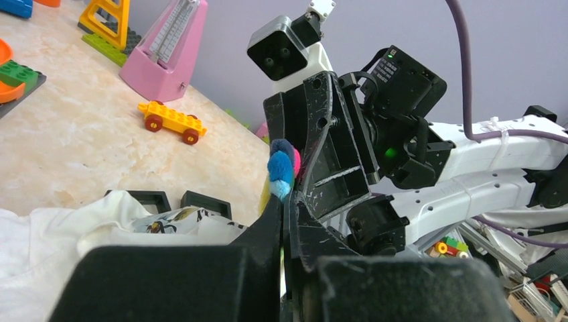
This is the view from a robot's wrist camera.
The distance between the camera and point <196, 127> comes out to 20.5 inches.
The distance between the camera and point <129, 64> comes out to 21.0 inches.
The distance between the camera and point <336, 241> comes out to 3.5 inches.
The distance between the camera and point <134, 186> comes out to 15.0 inches.
